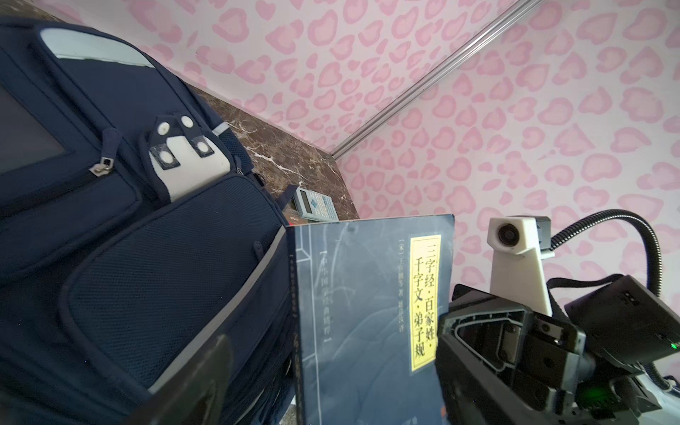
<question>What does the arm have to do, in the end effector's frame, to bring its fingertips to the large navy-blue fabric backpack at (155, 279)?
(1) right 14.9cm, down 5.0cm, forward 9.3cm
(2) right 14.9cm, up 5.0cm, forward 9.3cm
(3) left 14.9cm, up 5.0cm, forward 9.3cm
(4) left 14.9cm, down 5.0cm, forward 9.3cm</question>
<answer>4</answer>
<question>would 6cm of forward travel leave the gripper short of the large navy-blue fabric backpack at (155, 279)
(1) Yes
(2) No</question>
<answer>1</answer>
